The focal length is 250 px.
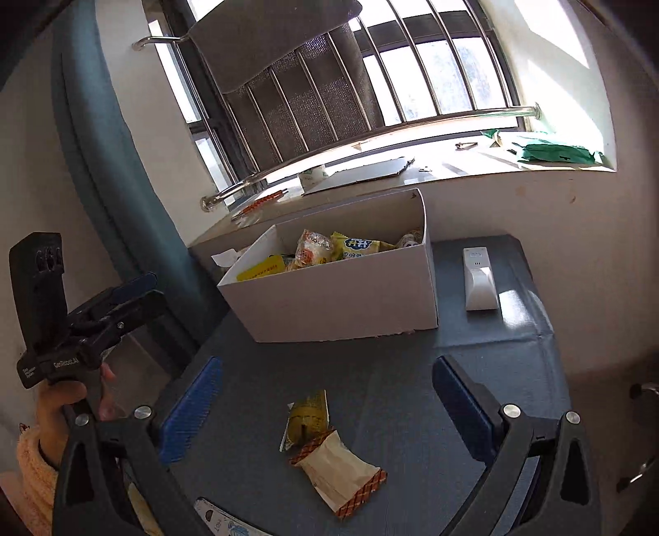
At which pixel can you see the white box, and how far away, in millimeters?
(342, 302), 300 millimeters

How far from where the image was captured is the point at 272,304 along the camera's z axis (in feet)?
1.095

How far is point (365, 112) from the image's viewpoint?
720 millimetres

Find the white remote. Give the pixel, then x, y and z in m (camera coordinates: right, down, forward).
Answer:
(477,280), at (0.202, -0.005, 0.292)

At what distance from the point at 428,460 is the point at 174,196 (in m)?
0.966

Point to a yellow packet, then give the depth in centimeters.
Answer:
(307, 420), 22.1 centimeters

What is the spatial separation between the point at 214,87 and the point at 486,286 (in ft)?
4.270

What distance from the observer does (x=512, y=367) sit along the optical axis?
0.202m

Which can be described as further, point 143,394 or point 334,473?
point 143,394

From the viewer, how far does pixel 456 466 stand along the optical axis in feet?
0.508

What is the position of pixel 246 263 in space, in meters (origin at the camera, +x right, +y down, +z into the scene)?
(-0.133, -0.037, 0.416)

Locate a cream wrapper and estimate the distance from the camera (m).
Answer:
(337, 468), 0.181 m

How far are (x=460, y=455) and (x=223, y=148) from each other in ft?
4.142

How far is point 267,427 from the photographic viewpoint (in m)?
0.263

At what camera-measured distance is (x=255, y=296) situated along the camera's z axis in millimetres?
334

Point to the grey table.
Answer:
[412, 391]

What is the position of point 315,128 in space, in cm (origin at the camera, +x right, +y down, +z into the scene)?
(-3.4, -58.2, 81.3)

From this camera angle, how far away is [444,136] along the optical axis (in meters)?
0.756

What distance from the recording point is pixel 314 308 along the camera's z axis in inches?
12.52

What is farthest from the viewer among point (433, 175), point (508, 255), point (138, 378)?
point (138, 378)

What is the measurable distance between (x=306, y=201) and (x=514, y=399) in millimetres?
557

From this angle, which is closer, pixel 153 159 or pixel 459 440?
pixel 459 440
